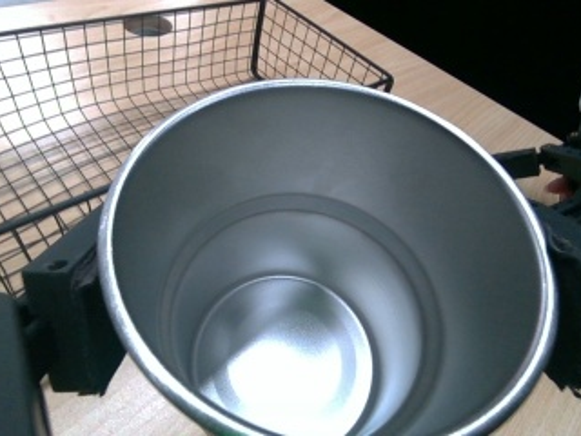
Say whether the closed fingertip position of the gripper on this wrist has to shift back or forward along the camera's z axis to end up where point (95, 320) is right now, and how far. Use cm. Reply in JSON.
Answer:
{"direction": "back", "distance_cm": 3.9}

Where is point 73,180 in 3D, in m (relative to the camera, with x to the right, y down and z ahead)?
(-0.146, -0.025, 0.265)

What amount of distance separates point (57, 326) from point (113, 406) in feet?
0.465

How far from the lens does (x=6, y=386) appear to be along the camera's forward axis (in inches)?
1.99

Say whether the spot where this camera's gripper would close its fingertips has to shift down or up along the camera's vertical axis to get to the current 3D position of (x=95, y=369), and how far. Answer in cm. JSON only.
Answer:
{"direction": "down", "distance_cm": 2.6}

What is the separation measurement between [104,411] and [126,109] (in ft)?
0.748

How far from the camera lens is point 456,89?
1.433ft

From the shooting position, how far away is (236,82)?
0.371 meters

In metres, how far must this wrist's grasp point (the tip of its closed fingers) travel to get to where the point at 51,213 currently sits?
0.105

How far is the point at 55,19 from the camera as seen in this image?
391 millimetres

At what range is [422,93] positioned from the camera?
1.373 ft

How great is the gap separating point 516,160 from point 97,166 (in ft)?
1.051

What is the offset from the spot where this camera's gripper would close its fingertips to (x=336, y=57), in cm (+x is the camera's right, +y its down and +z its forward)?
(4.1, -18.1, 32.6)

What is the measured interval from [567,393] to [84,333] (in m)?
0.267

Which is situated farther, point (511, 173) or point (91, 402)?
point (511, 173)

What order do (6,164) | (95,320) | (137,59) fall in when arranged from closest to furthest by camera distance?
(95,320) → (6,164) → (137,59)

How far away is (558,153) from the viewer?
0.291m

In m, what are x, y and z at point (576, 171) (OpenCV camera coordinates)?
(0.203, -0.033, 0.277)

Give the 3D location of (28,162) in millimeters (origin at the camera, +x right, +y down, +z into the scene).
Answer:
(-179, -38, 268)

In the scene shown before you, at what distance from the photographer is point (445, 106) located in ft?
1.348

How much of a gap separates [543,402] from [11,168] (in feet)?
1.183

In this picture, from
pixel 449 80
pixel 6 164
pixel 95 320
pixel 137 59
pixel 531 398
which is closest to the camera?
pixel 95 320

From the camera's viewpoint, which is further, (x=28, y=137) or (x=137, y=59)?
(x=137, y=59)

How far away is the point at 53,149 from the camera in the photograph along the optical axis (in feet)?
0.914

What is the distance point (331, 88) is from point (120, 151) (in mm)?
241

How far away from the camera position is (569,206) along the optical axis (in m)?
0.235
